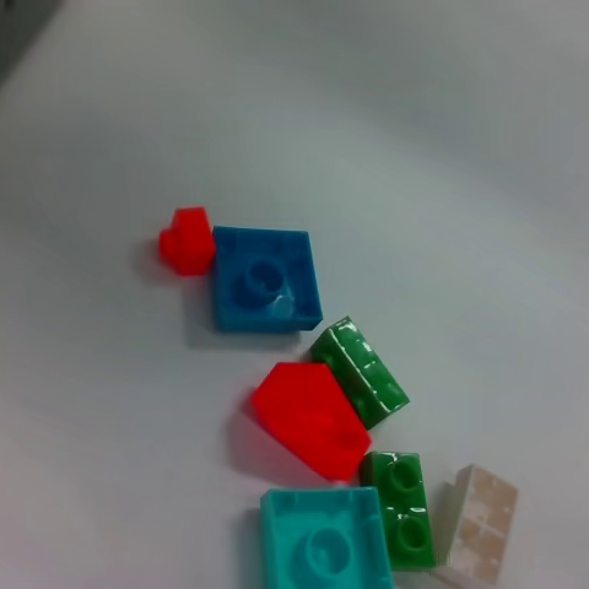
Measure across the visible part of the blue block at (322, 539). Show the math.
Actual size: about 3.2 cm
Edge pixels: (264, 541), (384, 537)
Size in the image = sqrt((384 - 264)^2 + (541 - 537)^2) = 120 px
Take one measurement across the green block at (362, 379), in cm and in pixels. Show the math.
Actual size: about 3.0 cm
Edge pixels: (325, 331), (389, 414)
Size in the image = sqrt((389 - 325)^2 + (414 - 331)^2) = 105 px
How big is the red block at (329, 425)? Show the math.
Actual size: about 3.6 cm
Edge pixels: (269, 375), (364, 454)
Size in the image = sqrt((364 - 269)^2 + (454 - 375)^2) = 124 px
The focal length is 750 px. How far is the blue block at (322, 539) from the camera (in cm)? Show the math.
Distance from the camera = focal length * actual size / size in the image = 750 * 3.2 / 120 = 20.0 cm
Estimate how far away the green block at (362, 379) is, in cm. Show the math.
Distance from the camera = focal length * actual size / size in the image = 750 * 3.0 / 105 = 21.4 cm
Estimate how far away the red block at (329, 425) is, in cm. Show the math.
Distance from the camera = focal length * actual size / size in the image = 750 * 3.6 / 124 = 21.8 cm
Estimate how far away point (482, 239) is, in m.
0.278
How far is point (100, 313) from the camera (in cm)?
22.1
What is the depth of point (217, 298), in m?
0.225
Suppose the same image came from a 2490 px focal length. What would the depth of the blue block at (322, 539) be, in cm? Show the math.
Distance from the camera = focal length * actual size / size in the image = 2490 * 3.2 / 120 = 66.4 cm
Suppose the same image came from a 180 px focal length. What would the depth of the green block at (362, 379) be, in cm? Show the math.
Distance from the camera = focal length * actual size / size in the image = 180 * 3.0 / 105 = 5.1 cm
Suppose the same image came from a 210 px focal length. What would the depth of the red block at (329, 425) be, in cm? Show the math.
Distance from the camera = focal length * actual size / size in the image = 210 * 3.6 / 124 = 6.1 cm
